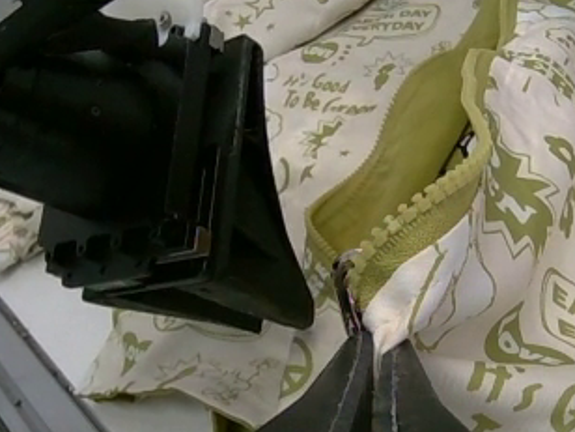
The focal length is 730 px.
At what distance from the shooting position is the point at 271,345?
0.365 m

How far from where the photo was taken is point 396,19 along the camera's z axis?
0.499 metres

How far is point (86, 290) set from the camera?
296 millimetres

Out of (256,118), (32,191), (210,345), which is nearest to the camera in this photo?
(32,191)

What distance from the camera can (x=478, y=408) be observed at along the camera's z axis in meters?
0.149

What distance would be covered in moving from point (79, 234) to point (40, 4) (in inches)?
4.30

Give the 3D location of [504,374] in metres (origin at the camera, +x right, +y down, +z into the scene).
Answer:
(0.048, 0.035, 0.154)

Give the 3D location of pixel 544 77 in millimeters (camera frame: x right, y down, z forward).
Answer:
(85, -46, 237)

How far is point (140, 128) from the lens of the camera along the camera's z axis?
260 mm

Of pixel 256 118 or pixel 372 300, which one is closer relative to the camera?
pixel 372 300

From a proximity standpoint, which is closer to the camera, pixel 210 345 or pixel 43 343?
pixel 210 345

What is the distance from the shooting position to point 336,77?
487 millimetres

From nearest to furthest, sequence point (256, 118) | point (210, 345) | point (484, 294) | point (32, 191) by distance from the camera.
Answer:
point (484, 294)
point (32, 191)
point (256, 118)
point (210, 345)

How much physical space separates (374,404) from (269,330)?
26.5 centimetres

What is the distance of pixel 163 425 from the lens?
387mm

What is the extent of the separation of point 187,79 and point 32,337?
0.982 ft

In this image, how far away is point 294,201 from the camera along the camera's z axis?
0.433 meters

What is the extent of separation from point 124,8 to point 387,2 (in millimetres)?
284

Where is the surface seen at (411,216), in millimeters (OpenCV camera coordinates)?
(24, 0, 142)

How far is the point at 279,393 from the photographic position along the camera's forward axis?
1.122 feet

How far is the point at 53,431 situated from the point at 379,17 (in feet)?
1.096

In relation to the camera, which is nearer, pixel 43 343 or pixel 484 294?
pixel 484 294

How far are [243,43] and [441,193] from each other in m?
0.167
